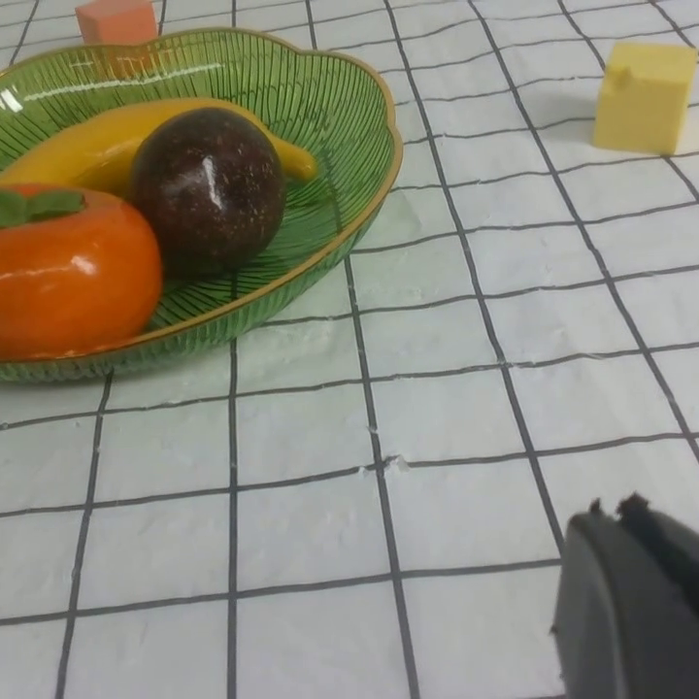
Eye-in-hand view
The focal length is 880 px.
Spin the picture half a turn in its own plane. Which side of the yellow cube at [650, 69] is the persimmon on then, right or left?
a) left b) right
b)

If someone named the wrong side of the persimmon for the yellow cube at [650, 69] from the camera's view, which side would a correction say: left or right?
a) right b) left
a)

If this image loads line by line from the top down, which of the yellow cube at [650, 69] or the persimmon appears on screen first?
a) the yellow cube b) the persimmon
a)

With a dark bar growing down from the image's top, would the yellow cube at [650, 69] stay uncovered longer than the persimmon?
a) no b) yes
a)

